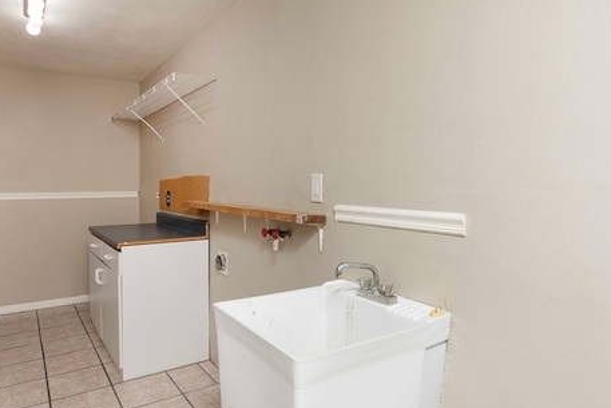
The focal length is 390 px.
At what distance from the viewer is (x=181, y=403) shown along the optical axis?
215 cm

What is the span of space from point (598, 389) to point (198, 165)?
2.41 meters

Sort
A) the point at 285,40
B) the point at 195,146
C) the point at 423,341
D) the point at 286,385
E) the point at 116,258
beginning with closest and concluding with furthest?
the point at 286,385 < the point at 423,341 < the point at 285,40 < the point at 116,258 < the point at 195,146

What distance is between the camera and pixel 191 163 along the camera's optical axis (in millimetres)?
2895

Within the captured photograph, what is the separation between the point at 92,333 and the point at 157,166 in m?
1.53

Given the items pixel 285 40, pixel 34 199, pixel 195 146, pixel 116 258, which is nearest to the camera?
pixel 285 40

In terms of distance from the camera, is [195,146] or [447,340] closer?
[447,340]

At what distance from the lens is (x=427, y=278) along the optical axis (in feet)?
4.39

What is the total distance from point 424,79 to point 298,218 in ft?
2.30

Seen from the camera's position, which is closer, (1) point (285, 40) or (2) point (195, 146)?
(1) point (285, 40)

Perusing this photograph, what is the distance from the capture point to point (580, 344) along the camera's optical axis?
1.01m

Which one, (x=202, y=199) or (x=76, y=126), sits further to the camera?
(x=76, y=126)

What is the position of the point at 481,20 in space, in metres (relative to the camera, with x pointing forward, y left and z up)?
(1.16, -0.50, 0.53)

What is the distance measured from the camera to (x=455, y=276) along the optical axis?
126 centimetres

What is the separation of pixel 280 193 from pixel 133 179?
8.78ft

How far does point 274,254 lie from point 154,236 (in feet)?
3.34

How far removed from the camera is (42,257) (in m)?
3.54

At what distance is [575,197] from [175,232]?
2488mm

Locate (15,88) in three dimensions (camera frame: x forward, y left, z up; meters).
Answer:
(3.31, 2.68, 1.06)

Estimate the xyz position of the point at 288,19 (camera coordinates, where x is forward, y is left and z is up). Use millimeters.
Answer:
(1891, 91, 908)

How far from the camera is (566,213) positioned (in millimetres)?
1025

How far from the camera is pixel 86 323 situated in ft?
10.7

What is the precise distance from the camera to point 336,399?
1012 millimetres
